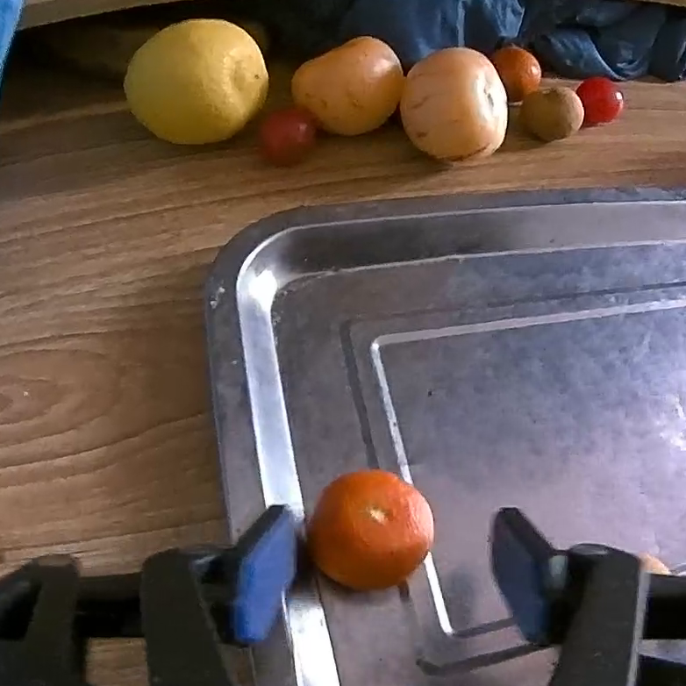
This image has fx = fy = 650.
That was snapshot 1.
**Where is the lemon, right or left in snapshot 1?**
left

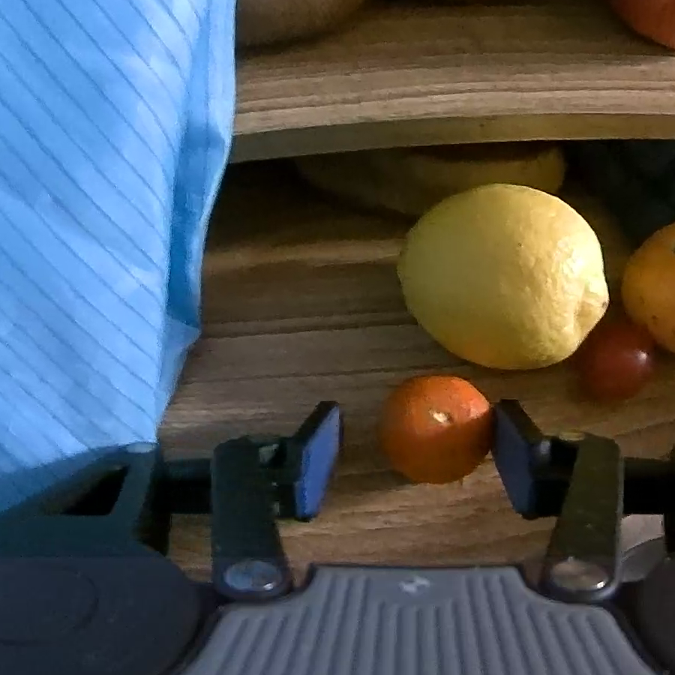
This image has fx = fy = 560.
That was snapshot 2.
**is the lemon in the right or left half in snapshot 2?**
right

